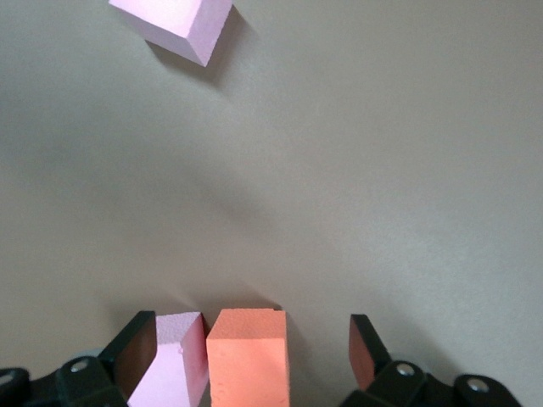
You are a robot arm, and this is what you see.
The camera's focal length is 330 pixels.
My fingers need to get to the pale pink block @ column 174, row 365. Left or right, up or down, forward or back, by how much each?
(A) right: 6.6 centimeters, down: 6.5 centimeters and forward: 7.9 centimeters (B) left: 6.6 centimeters, down: 6.5 centimeters and forward: 7.9 centimeters (C) right: 6.6 centimeters, up: 6.5 centimeters and forward: 7.9 centimeters (D) left: 6.6 centimeters, up: 6.5 centimeters and forward: 7.9 centimeters
-> B
